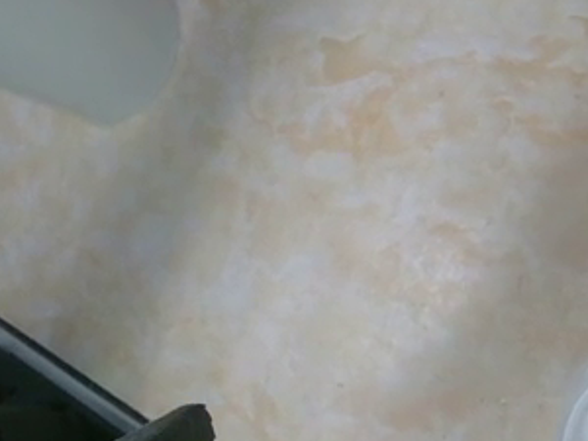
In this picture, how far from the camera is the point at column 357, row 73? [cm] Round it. 49cm
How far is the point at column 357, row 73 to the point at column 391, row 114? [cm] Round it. 3cm
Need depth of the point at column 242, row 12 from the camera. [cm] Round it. 55cm
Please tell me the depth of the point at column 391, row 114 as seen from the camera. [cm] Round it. 48cm
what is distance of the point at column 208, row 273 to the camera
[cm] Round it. 53cm
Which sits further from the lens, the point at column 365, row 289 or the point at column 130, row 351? The point at column 130, row 351
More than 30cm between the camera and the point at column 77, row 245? Yes
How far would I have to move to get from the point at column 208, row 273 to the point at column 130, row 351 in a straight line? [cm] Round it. 7cm
